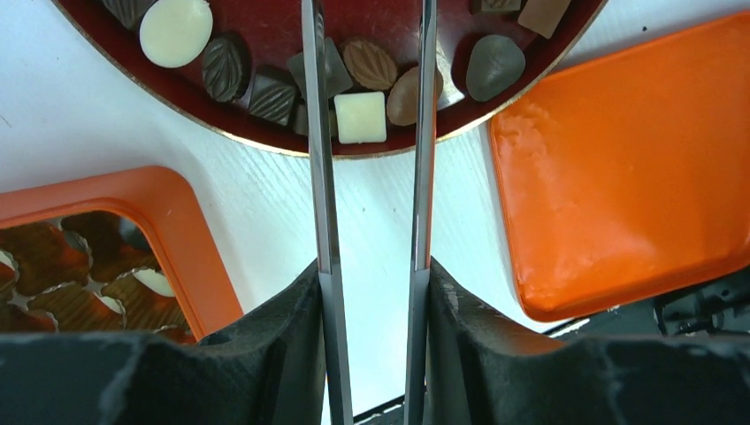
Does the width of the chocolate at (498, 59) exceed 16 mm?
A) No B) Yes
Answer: B) Yes
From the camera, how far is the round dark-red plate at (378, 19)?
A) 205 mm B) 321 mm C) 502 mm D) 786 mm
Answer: A) 205 mm
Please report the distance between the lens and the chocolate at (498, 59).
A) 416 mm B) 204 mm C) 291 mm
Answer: B) 204 mm
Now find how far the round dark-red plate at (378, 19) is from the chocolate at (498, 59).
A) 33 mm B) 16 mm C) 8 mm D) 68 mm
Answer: D) 68 mm
